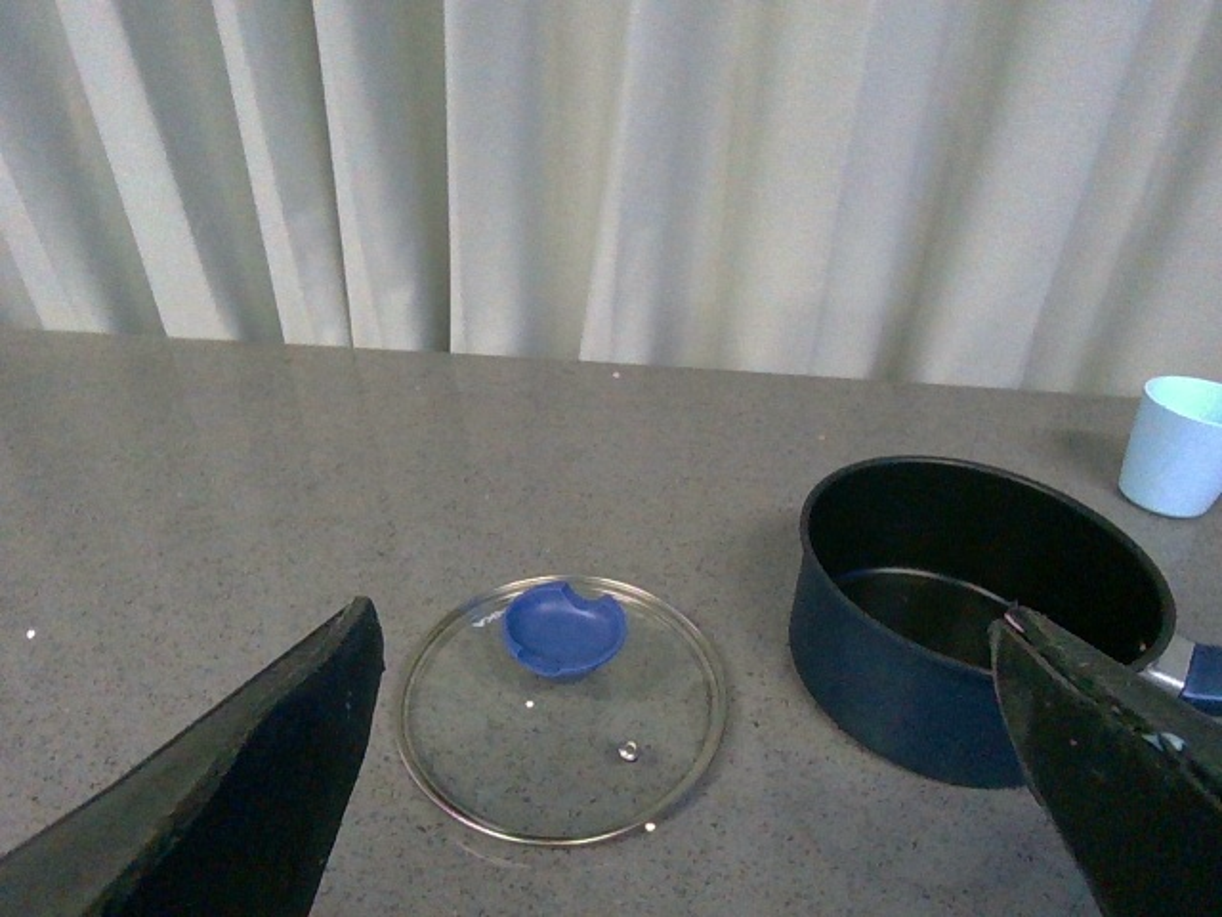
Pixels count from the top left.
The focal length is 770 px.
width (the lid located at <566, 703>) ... 6.6 in.
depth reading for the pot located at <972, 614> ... 17.7 in.
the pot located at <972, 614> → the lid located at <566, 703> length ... 9.7 in.
